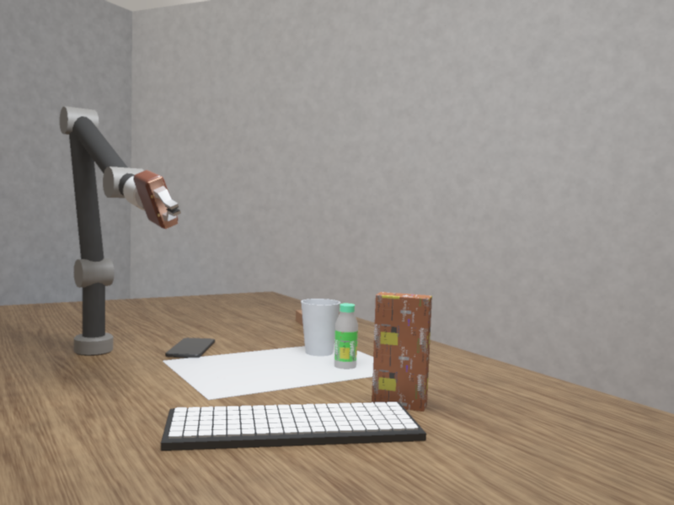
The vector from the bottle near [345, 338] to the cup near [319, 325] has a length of 0.11 m.
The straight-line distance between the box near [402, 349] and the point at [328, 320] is 0.34 m.
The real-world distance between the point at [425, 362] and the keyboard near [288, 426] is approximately 0.25 m.
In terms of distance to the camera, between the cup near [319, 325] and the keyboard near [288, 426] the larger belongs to the cup.
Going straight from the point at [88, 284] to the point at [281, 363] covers 0.43 m.
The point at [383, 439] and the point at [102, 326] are 0.71 m apart.
